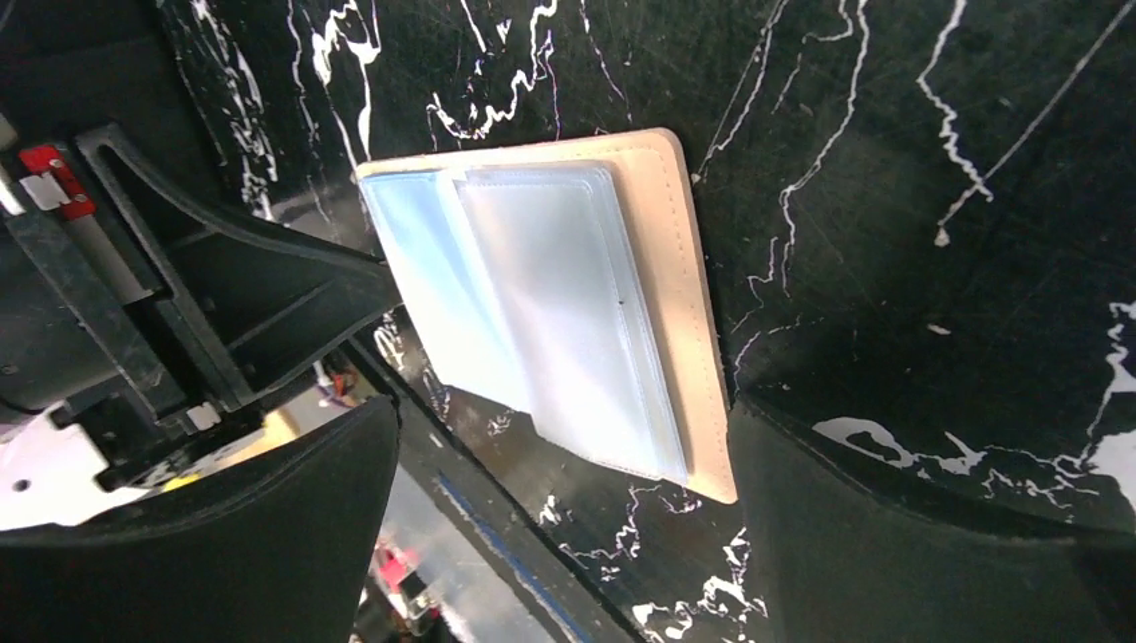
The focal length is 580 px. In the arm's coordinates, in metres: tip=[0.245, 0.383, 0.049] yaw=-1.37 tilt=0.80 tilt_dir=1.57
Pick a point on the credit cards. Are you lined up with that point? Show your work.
Credit cards: pixel (536, 308)
Going straight down, the gripper lands at: (618, 359)
Error right in the picture ≈ -0.033 m
Error up in the picture ≈ 0.000 m
Picture right, in the arm's axes = (cos(yaw), sin(yaw)) = (cos(-1.37), sin(-1.37)) = (0.199, -0.980)
Picture up, in the arm's axes = (-sin(yaw), cos(yaw)) = (0.980, 0.199)
Move = error right · picture right + error up · picture up = -0.033 · (0.199, -0.980) + 0.000 · (0.980, 0.199) = (-0.007, 0.032) m
Target = tip + move = (0.245, 0.383) + (-0.007, 0.032) = (0.238, 0.415) m
Length of the move = √((-0.007)² + 0.032²) = 0.033 m
Lined up (within 0.02 m)? 0.033 ≥ 0.02, so no
